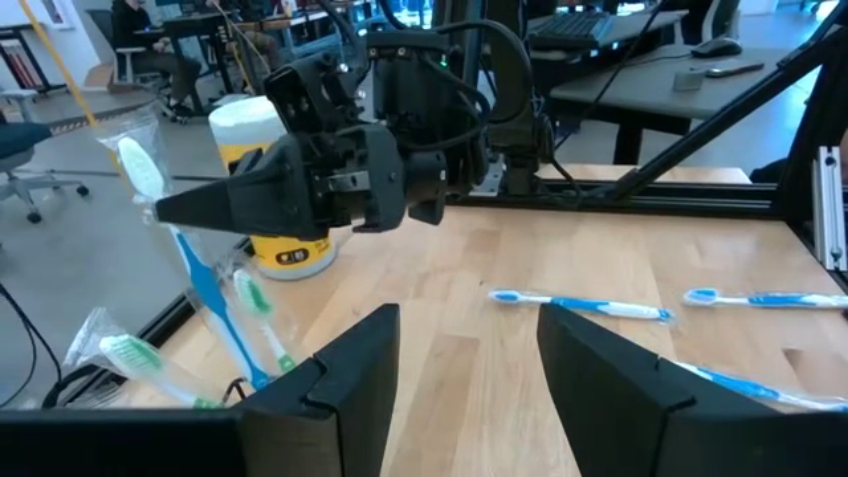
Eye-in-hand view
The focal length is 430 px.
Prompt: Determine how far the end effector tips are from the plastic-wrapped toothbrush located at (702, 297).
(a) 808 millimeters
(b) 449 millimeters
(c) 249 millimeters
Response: b

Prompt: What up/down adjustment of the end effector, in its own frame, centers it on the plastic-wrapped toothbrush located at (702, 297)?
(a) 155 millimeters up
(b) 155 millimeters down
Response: b

